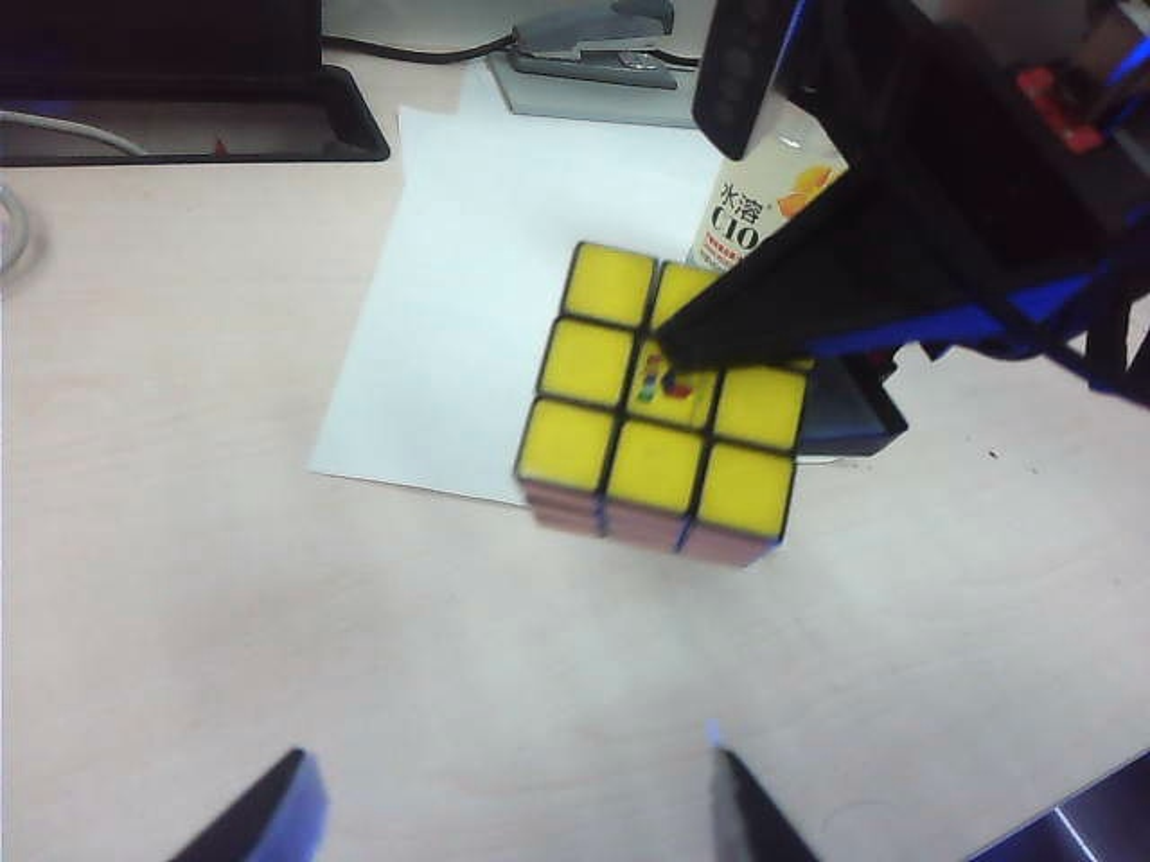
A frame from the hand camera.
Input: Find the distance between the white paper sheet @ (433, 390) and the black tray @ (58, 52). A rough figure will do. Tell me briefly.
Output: Roughly 0.33 m.
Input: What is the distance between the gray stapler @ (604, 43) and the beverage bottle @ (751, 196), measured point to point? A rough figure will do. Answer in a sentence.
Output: I get 0.28 m.
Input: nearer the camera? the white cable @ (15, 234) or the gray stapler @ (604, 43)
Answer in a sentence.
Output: The white cable is nearer.
